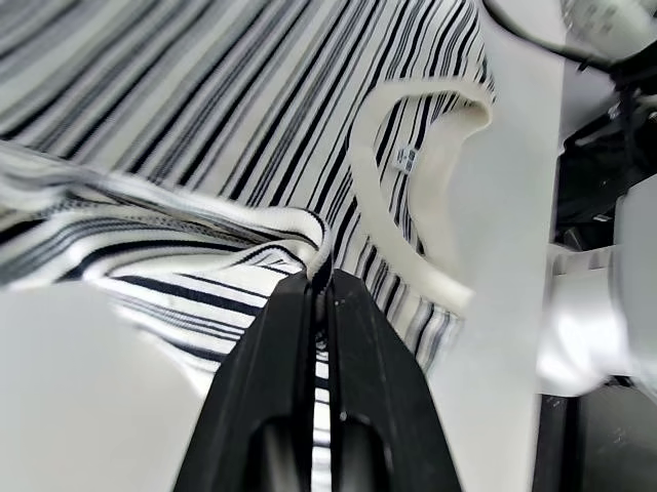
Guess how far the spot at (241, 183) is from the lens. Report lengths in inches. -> about 5.8 in
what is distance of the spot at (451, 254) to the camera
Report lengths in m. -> about 0.188 m
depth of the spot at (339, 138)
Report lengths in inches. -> about 6.9 in
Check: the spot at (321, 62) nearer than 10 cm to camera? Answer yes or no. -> no
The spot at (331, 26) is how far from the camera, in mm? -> about 195 mm
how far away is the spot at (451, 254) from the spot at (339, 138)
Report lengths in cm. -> about 9.5 cm
